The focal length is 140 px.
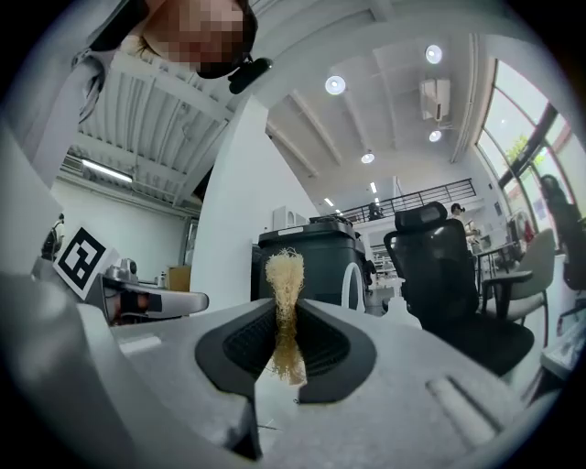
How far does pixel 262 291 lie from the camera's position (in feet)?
2.317

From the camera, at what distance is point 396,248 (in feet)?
2.377

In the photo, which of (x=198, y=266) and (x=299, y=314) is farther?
(x=198, y=266)

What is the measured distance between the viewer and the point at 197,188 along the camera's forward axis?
95.25 inches

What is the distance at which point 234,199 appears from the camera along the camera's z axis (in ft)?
2.276

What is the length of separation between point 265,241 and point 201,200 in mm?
2713

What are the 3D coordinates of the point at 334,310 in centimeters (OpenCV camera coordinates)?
(3.0, 5.4, 8.2)

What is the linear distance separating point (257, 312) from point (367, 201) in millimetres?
6602

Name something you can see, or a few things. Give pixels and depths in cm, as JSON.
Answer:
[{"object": "soft scrubber", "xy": [286, 274], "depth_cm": 10.4}]

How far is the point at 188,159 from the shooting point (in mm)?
1951

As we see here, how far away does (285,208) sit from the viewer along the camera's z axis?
2.219 metres

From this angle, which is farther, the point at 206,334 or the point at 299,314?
the point at 299,314

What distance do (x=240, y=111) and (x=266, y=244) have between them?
1.160 meters

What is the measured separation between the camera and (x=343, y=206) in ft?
20.312

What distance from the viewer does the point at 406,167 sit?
426.2 centimetres

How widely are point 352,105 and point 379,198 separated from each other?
377.3 cm

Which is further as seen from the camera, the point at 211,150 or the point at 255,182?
the point at 211,150

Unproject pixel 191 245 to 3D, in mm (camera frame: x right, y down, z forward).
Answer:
(-1569, 268, 1928)
